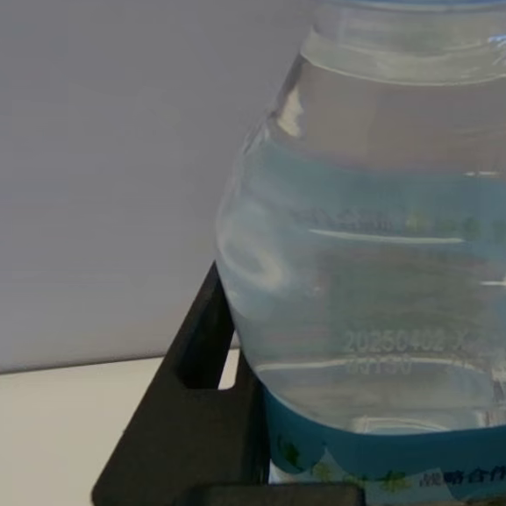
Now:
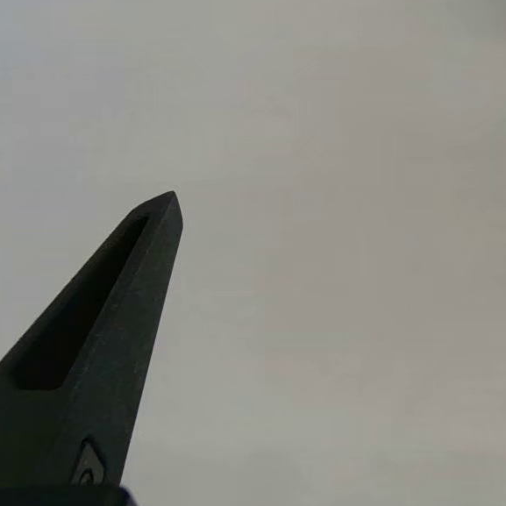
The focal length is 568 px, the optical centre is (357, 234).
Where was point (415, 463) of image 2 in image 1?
out of view
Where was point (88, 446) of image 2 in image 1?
on the gripper
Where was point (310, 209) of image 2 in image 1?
out of view
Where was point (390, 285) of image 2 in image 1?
out of view
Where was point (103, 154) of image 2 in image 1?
out of view
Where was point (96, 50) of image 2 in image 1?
out of view
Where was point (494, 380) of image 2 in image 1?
out of view
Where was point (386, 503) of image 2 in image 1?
out of view
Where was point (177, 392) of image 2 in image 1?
out of view
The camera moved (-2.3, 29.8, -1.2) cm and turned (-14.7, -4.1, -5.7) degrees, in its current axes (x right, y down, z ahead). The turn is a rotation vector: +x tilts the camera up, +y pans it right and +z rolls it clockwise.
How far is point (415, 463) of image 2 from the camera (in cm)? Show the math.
Match in image 1: out of view, so can't triangulate
Depth by eye ≈ 18.8 cm
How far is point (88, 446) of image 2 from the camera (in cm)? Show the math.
Match in image 1: it moves with the camera, so can't triangulate
Depth by eye ≈ 7.4 cm
